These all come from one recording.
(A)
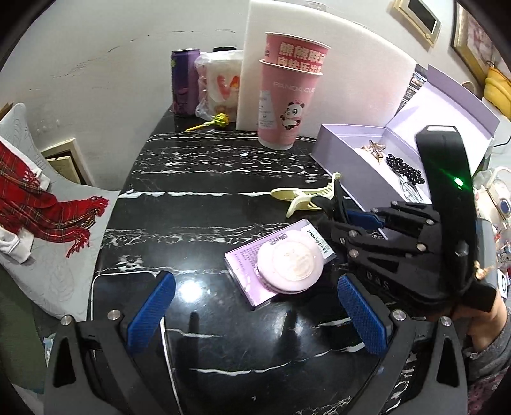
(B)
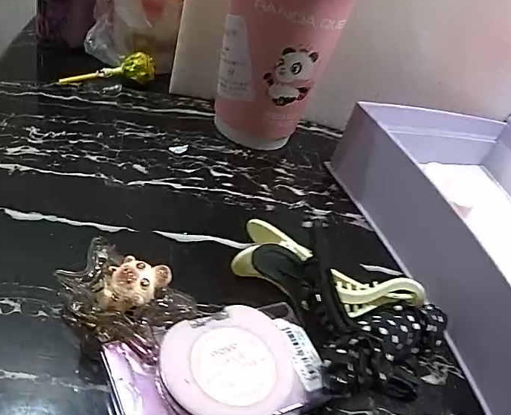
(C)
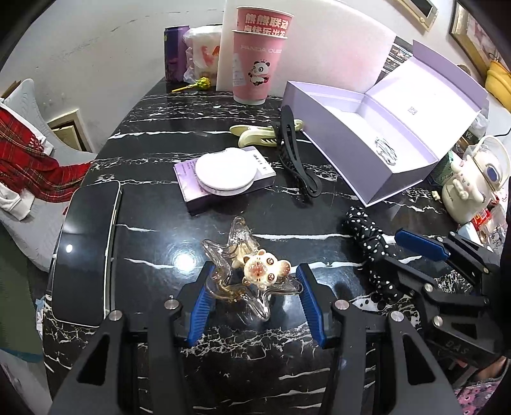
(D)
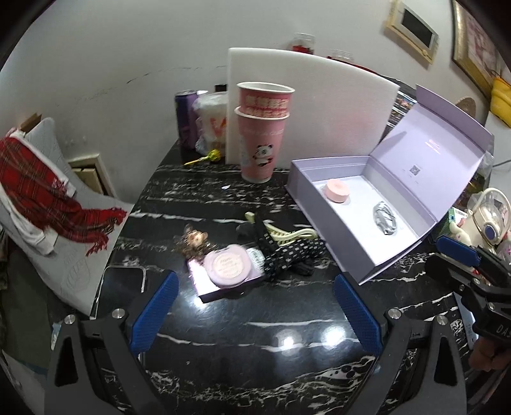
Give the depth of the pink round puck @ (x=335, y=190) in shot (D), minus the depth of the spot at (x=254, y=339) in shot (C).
21.2 cm
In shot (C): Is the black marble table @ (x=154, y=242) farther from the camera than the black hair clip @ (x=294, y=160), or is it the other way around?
the black hair clip
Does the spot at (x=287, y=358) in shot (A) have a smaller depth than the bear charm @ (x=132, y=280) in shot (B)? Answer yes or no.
yes
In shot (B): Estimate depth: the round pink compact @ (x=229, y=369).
about 16.5 cm
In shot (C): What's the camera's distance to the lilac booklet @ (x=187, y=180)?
about 16.8 cm
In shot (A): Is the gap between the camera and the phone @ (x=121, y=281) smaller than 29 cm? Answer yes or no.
yes
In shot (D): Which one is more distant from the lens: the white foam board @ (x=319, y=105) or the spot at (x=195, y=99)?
the spot at (x=195, y=99)
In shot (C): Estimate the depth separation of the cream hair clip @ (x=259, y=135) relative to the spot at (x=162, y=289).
about 9.3 cm
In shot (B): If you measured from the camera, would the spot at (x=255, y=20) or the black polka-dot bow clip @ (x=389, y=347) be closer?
the black polka-dot bow clip @ (x=389, y=347)
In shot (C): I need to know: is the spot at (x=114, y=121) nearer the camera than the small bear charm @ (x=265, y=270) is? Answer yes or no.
no
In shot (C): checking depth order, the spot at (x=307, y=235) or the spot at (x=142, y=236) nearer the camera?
the spot at (x=142, y=236)
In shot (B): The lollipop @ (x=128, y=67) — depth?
about 34.3 cm
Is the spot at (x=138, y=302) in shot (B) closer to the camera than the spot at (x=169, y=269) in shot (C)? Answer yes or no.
no
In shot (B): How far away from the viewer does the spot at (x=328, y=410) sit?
about 19.4 cm
